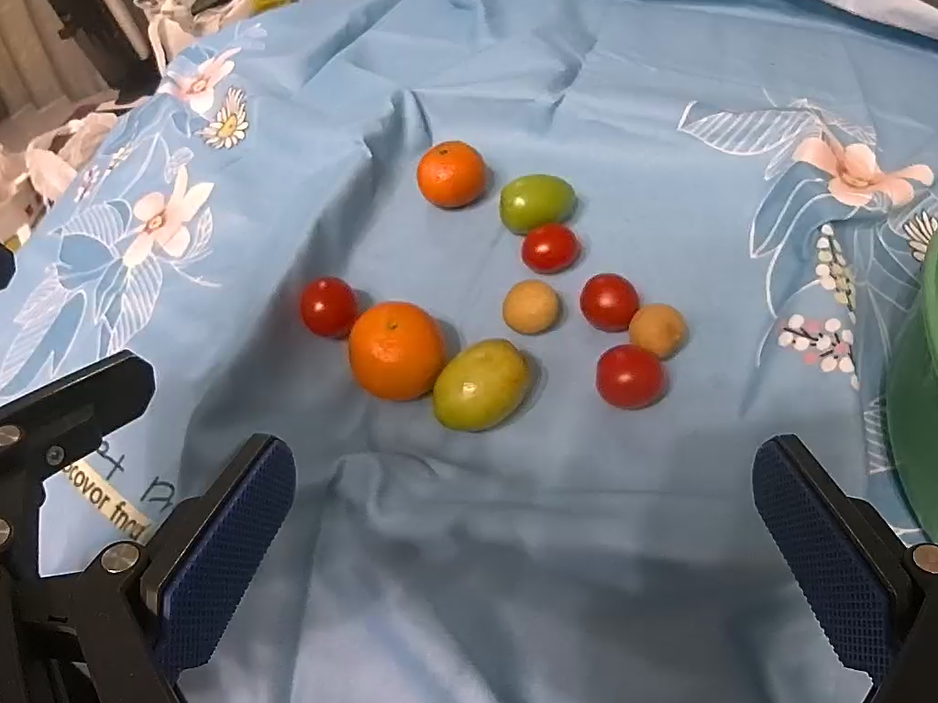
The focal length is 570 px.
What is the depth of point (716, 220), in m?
0.32
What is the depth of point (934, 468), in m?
0.17
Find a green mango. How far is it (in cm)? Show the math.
Pixel: (480, 384)
Endpoints: (447, 428), (515, 347)
Span in pixels = √((515 - 447)² + (428 - 347)²) = 106 px
Actual span ≈ 4.5 cm
Depth = focal length × actual span / span in pixels = 570 × 4.5 / 106 = 24.2 cm
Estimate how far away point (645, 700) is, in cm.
15.8
